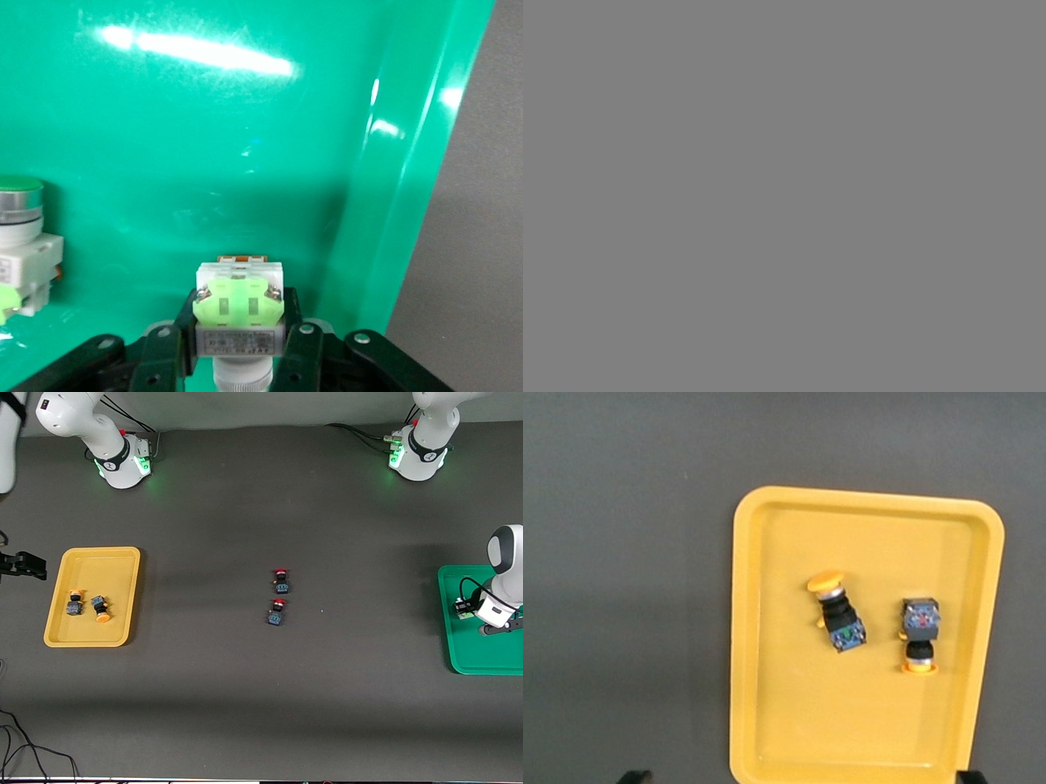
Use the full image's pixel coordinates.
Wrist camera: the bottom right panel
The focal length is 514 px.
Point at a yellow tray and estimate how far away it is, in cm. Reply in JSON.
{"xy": [865, 739], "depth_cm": 59.2}
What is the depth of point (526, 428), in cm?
49.1
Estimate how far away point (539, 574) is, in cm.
52.8
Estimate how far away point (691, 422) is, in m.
0.496
